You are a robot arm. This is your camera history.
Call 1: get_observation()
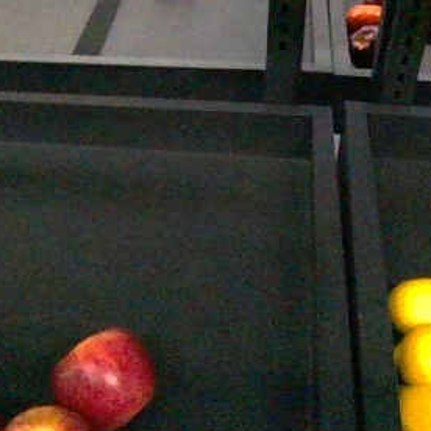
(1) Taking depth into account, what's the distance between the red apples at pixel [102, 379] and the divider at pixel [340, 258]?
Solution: About 26.1 cm, straight-line.
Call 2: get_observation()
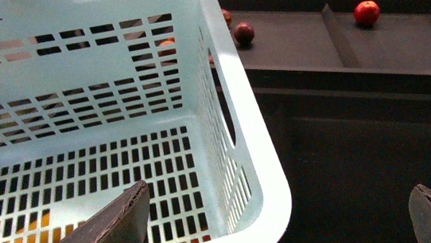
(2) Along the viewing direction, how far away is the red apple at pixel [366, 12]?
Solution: Around 116.9 cm.
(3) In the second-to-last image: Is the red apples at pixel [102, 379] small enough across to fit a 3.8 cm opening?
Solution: No
